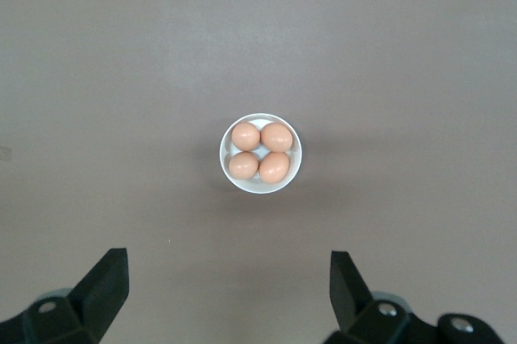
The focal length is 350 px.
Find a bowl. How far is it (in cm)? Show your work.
Pixel: (254, 185)
Edges: (220, 153), (301, 153)
Size in the image = 301 − 220 = 81 px
True size ≈ 12.0 cm
Depth = focal length × true size ÷ size in the image = 350 × 12.0 ÷ 81 = 51.9 cm
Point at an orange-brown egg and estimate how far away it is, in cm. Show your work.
Pixel: (246, 136)
Edges: (235, 126), (255, 146)
Size in the image = √((255 − 235)² + (146 − 126)²) = 28 px
True size ≈ 4.1 cm
Depth = focal length × true size ÷ size in the image = 350 × 4.1 ÷ 28 = 51.2 cm
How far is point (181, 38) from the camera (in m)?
0.527
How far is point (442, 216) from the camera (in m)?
0.564
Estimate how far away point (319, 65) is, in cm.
53.2
